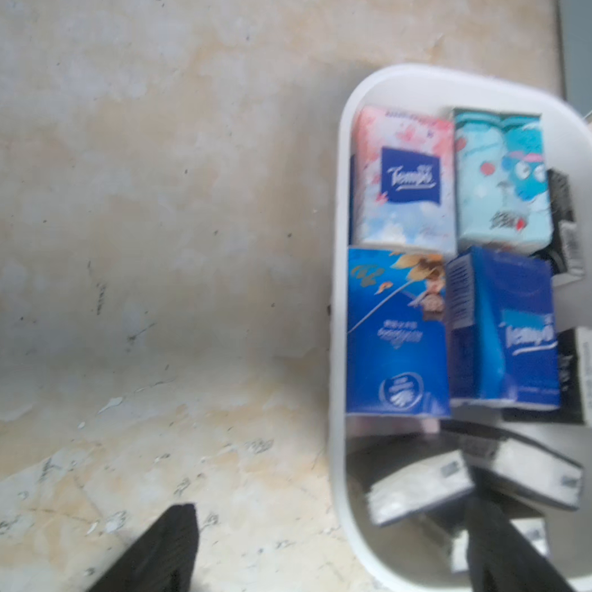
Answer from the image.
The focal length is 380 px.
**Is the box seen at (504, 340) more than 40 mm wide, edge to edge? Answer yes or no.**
Yes

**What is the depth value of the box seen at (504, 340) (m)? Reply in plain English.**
Relative to the camera, the box seen at (504, 340) sits at a depth of 0.182 m.

